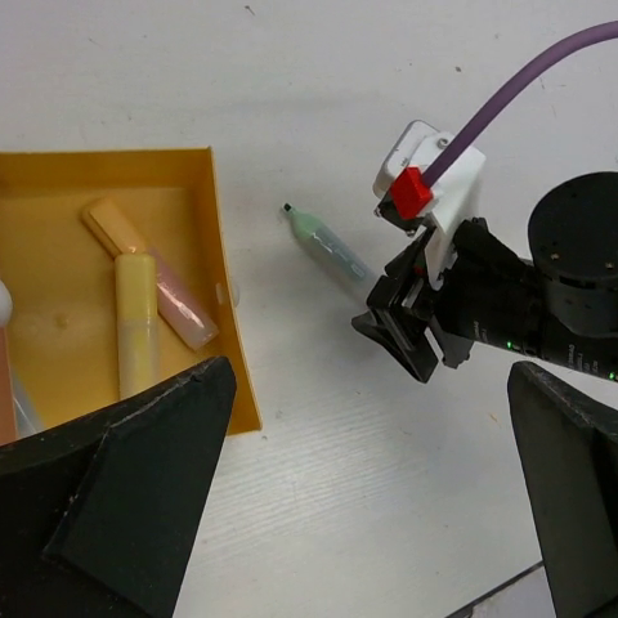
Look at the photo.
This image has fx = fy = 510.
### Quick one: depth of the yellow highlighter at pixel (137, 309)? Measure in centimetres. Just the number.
31.9

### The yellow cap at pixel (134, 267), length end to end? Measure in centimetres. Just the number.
4.2

